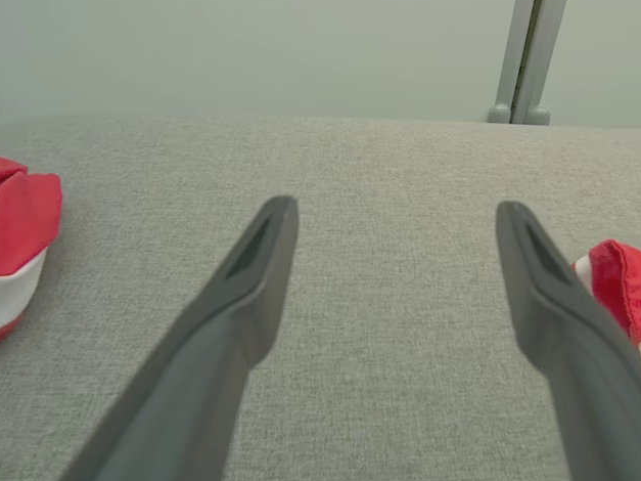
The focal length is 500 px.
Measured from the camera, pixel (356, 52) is 77.5cm away.
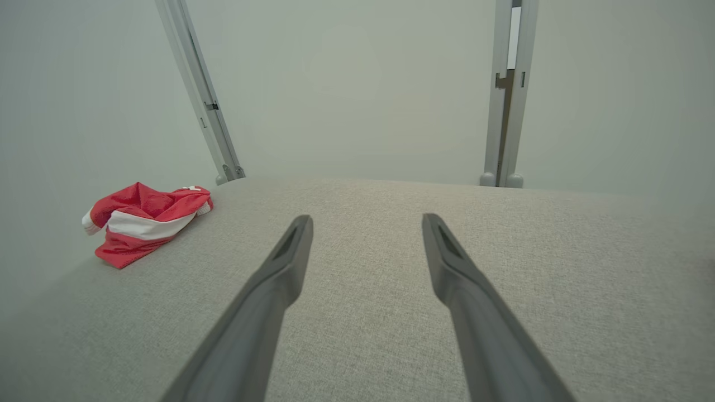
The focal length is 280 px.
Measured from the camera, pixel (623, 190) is 66.2cm away.
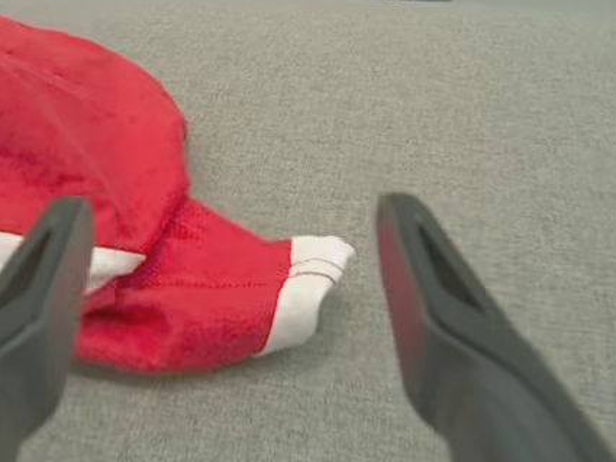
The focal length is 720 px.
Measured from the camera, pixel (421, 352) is 9.0cm away.
